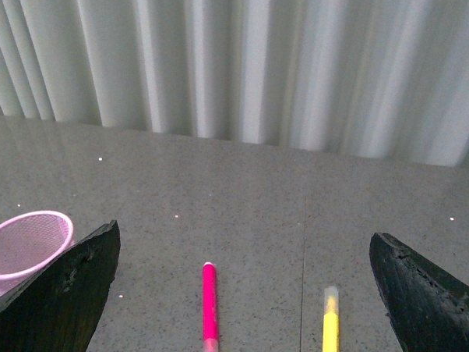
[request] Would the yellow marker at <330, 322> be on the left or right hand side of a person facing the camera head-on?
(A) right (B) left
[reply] (B) left
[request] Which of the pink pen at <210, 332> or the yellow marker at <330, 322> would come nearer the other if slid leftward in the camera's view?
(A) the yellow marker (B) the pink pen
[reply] (A) the yellow marker
